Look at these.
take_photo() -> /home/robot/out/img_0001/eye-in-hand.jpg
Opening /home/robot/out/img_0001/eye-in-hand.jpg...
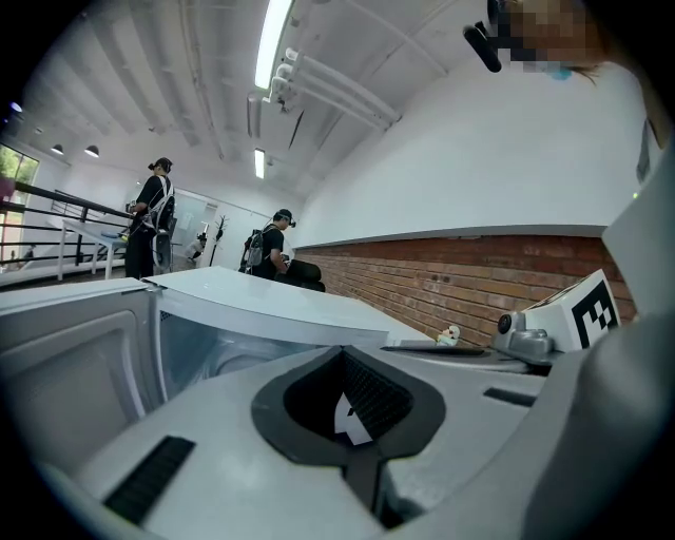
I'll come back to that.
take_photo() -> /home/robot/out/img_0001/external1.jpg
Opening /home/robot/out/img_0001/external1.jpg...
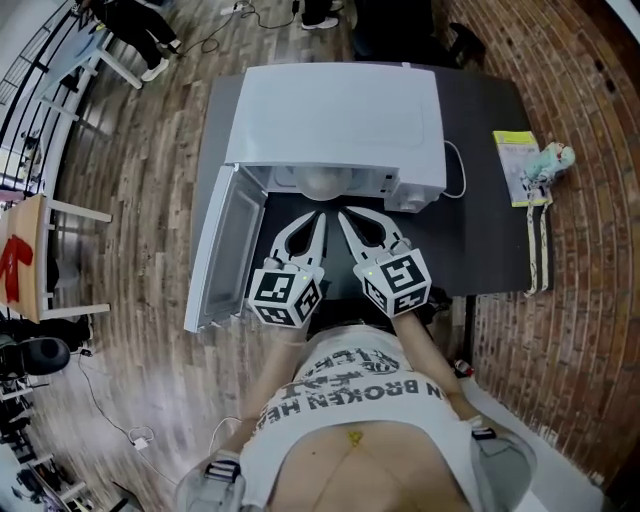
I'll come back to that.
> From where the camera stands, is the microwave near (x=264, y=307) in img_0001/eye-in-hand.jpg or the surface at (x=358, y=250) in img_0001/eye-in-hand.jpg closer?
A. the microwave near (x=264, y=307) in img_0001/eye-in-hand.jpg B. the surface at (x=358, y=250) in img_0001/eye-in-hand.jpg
A.
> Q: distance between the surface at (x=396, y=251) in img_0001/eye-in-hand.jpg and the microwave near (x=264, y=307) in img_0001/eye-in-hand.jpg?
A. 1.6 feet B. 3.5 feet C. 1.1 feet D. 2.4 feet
B.
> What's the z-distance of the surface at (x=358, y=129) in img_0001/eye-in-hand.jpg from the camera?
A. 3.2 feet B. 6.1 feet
B.
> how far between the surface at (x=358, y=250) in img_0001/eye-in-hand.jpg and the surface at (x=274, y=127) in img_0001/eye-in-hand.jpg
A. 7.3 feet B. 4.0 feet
A.
